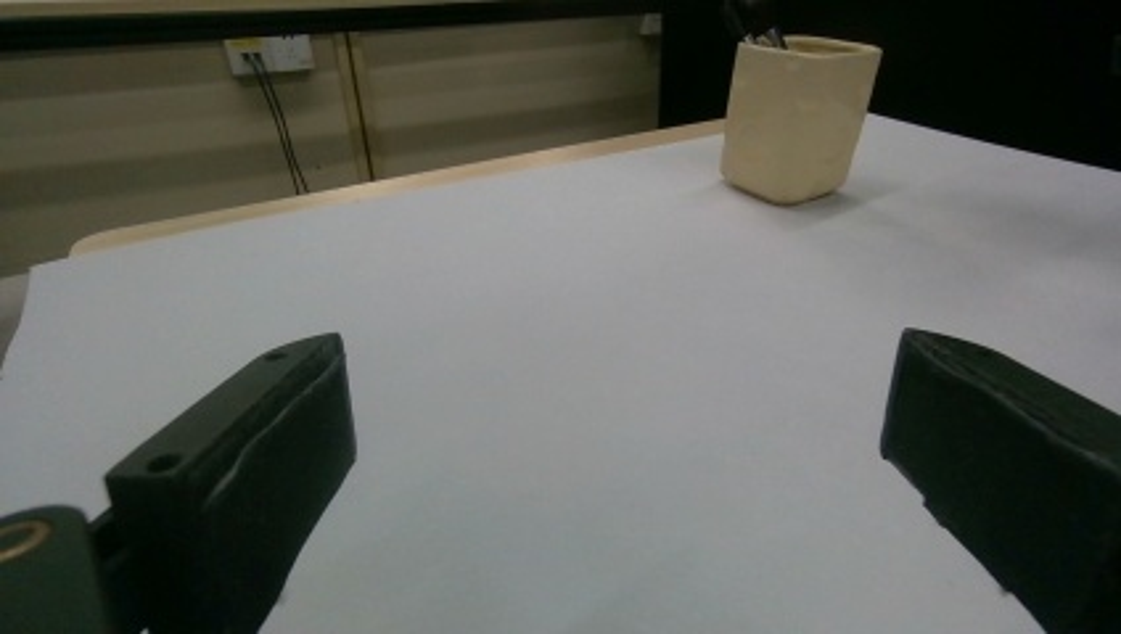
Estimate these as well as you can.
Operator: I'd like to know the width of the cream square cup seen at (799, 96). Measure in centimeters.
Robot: 9.8 centimeters
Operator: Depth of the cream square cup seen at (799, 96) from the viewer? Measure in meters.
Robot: 0.389 meters
